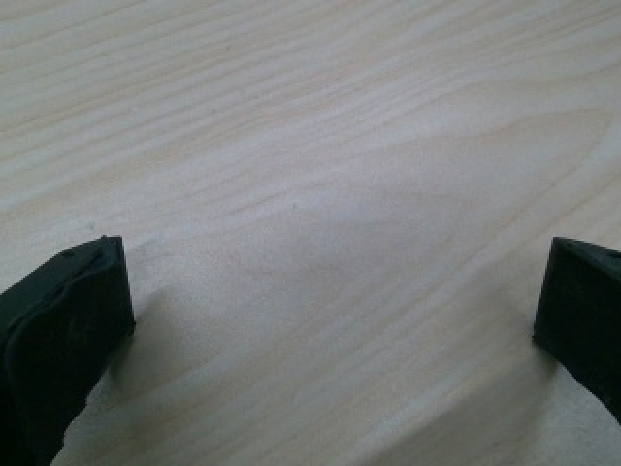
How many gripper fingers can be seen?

There are two gripper fingers.

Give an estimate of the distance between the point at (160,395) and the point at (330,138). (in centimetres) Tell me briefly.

The Euclidean distance from the point at (160,395) to the point at (330,138) measures 8 centimetres.

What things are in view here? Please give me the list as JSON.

["wood-grain surface", "left gripper finger", "right gripper finger"]

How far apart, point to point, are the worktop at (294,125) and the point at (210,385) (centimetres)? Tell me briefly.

Between the worktop at (294,125) and the point at (210,385), the distance is 8 centimetres.

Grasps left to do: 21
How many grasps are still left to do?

21 grasps

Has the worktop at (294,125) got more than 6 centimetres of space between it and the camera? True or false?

True

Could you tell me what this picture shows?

A close view of a bare, pale wood-grain surface, with a dark gripper finger poking in at each side.

